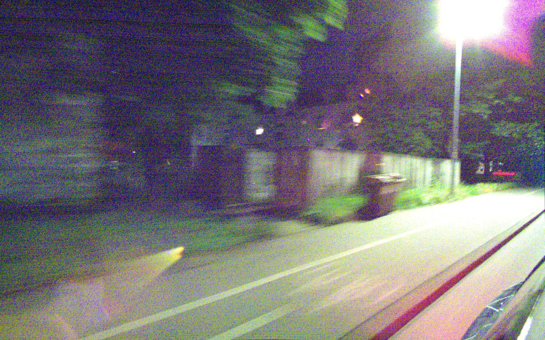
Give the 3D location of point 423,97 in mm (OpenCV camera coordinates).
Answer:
(11343, -4928, 20649)

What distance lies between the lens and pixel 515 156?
3435cm

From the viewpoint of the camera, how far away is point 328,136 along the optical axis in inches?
1052

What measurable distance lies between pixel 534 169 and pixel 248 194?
1577 inches

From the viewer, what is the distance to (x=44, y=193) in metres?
8.33

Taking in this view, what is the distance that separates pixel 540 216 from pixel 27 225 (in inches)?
534

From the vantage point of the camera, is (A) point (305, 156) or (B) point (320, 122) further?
(B) point (320, 122)

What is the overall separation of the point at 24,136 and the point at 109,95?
2.56 meters

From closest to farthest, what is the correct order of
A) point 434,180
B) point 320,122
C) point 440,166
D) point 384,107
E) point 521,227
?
point 521,227, point 434,180, point 440,166, point 384,107, point 320,122

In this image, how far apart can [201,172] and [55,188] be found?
14.6ft

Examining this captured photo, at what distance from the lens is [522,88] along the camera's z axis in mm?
19141

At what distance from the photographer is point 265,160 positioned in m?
10.1

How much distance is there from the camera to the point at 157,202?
320 inches

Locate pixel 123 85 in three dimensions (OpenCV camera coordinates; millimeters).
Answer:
(-2577, -1379, 4987)

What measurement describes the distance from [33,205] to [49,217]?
2115 mm

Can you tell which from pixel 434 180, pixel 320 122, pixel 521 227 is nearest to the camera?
pixel 521 227

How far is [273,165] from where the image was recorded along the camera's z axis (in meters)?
8.59

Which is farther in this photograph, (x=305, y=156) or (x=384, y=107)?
(x=384, y=107)

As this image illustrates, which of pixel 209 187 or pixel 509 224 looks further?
pixel 209 187

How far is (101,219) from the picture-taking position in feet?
21.6

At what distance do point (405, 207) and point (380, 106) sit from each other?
44.7ft

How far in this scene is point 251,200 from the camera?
31.5 ft

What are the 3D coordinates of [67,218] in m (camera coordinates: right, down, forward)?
(-4.77, 1.19, 6.67)
